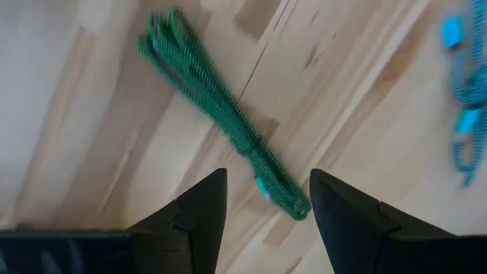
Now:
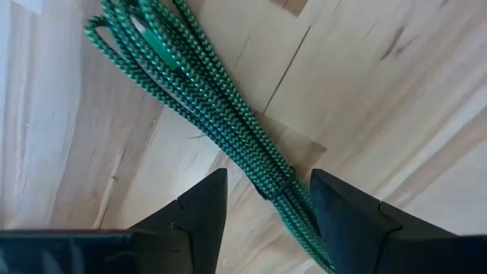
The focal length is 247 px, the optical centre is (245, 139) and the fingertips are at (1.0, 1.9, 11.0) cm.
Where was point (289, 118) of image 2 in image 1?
[256, 103]
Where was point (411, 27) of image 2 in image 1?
[320, 47]
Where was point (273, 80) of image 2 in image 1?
[245, 79]
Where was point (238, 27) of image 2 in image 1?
[225, 47]
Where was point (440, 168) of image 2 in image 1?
[348, 137]
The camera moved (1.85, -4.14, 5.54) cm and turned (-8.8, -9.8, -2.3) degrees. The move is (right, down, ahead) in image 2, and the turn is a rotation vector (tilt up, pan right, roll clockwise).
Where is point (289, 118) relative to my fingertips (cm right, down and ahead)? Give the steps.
Match in image 1: (256, 103)
Lens distortion: small
Corrected for the turn = (256, 103) rotated by (8.8, 9.8, 2.3) degrees = (303, 63)
Shift in y = 63 − 118 = -55 px
Pixels from centre = 63 − 139 = -76 px
Depth = (focal length × move down − pixels from centre × move ahead) ÷ shift = (247 × (-4.14) − (-76) × 5.54) ÷ (-55) = (-1022.58 − (-421.04)) ÷ (-55) = -601.54 ÷ (-55) = 10.9 cm
Right of the camera = (x − centre x) × depth ÷ focal length = (289 − 245) × 10.9 ÷ 247 = 1.9 cm
Down from the camera = (y − centre y) × depth ÷ focal length = (118 − 139) × 10.9 ÷ 247 = -0.9 cm
Offset = (right, down, depth) − fingertips = (1.9, -0.9, 10.9) − (1.0, 1.9, 11.0) = (0.9, -2.8, -0.1) cm
Between the fingers? no
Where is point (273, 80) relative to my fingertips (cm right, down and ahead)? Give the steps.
Match in image 1: (245, 79)
Lens distortion: small
Corrected for the turn = (245, 79) rotated by (8.8, 9.8, 2.3) degrees = (292, 36)
Shift in y = 36 − 80 = -44 px
Pixels from centre = 36 − 139 = -103 px
Depth = (focal length × move down − pixels from centre × move ahead) ÷ shift = (247 × (-4.14) − (-103) × 5.54) ÷ (-44) = (-1022.58 − (-570.62)) ÷ (-44) = -451.96 ÷ (-44) = 10.3 cm
Right of the camera = (x − centre x) × depth ÷ focal length = (273 − 245) × 10.3 ÷ 247 = 1.2 cm
Down from the camera = (y − centre y) × depth ÷ focal length = (80 − 139) × 10.3 ÷ 247 = -2.5 cm
Offset = (right, down, depth) − fingertips = (1.2, -2.5, 10.3) − (1.0, 1.9, 11.0) = (0.2, -4.4, -0.7) cm
Between the fingers? no
